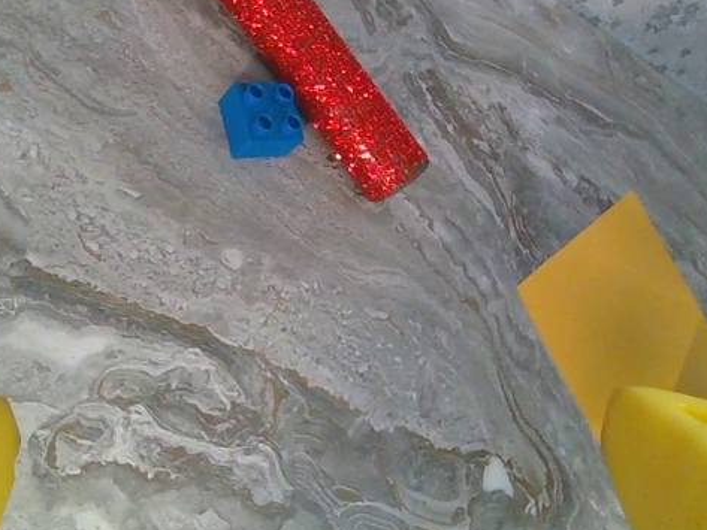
the paper @ 612,308 L-R distance from jaws: right 21.4 centimeters
forward distance from the jaw tips along the gripper's pointing direction to the paper @ 612,308: 26.8 centimeters
